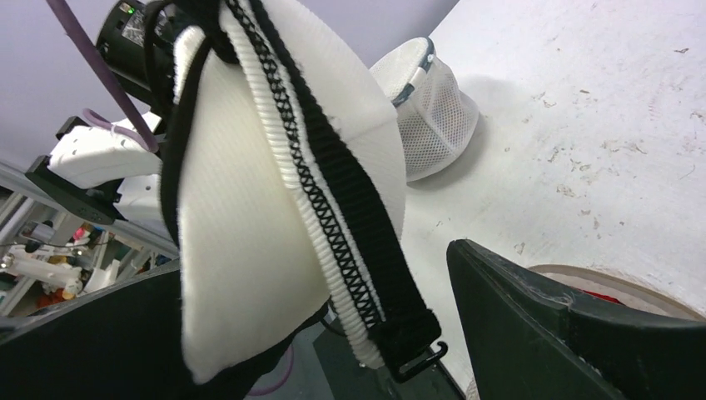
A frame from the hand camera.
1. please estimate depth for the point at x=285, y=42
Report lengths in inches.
It's 3.2 inches away.
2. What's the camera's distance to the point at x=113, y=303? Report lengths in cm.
7.8 centimetres from the camera.
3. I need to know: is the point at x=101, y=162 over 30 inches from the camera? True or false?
false
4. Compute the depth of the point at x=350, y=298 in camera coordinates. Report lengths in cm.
I'd estimate 9.0 centimetres.
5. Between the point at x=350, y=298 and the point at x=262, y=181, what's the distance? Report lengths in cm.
3.6 centimetres or so.
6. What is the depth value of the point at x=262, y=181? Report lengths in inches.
Roughly 3.3 inches.
